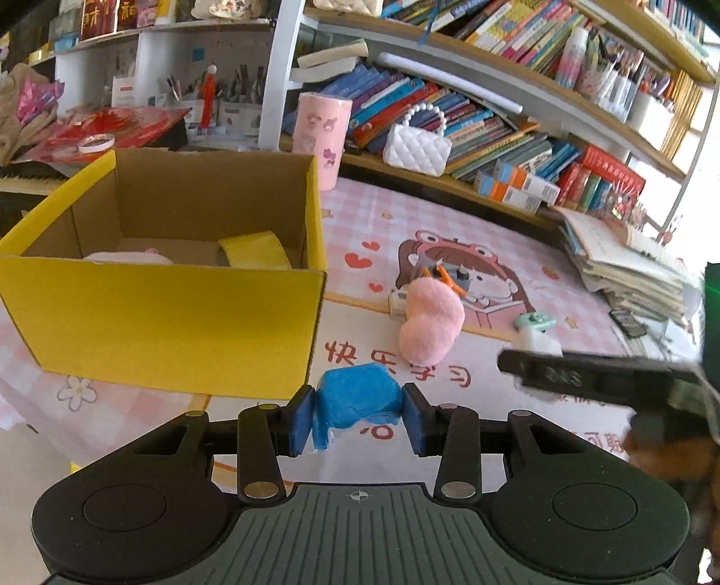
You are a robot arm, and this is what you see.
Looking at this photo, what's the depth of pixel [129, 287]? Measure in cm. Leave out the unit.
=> 15.1
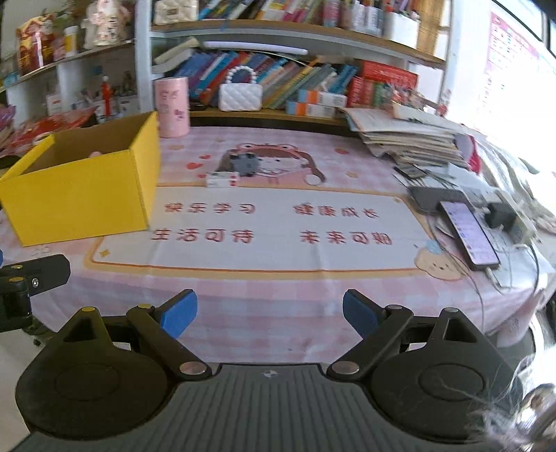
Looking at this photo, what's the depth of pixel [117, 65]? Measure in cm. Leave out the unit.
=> 79.9
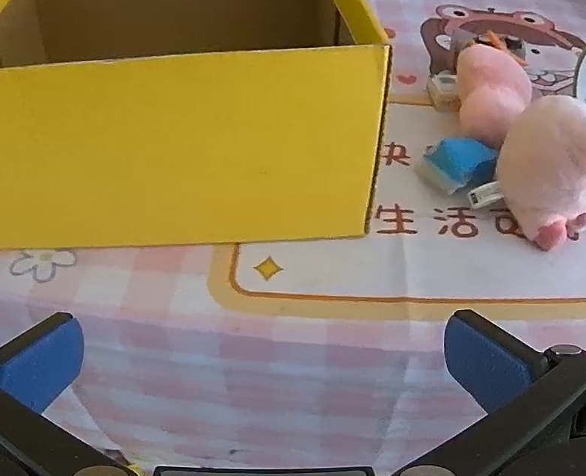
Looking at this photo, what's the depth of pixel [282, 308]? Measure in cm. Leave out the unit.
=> 28.1
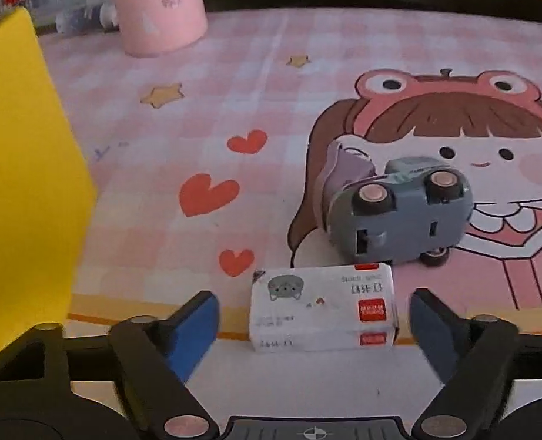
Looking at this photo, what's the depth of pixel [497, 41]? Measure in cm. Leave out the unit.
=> 33.5
